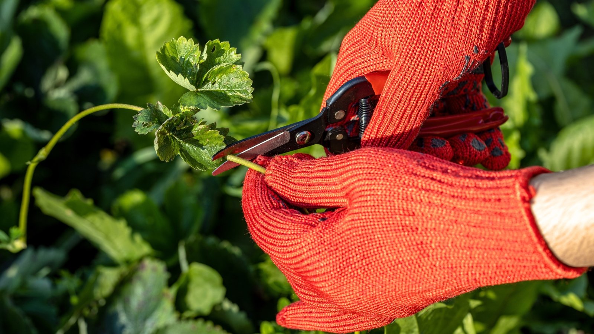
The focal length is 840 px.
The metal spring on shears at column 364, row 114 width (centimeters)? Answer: Best guess: 0.8 centimeters.
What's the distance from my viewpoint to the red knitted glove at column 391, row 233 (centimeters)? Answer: 41.6 centimeters from the camera.
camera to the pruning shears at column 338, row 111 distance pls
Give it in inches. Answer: Estimated at 18.6 inches.
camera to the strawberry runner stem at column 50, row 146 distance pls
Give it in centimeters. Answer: The depth is 53.1 centimeters.
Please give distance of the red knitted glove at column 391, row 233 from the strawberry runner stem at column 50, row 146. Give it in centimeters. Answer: They're about 23.8 centimeters apart.
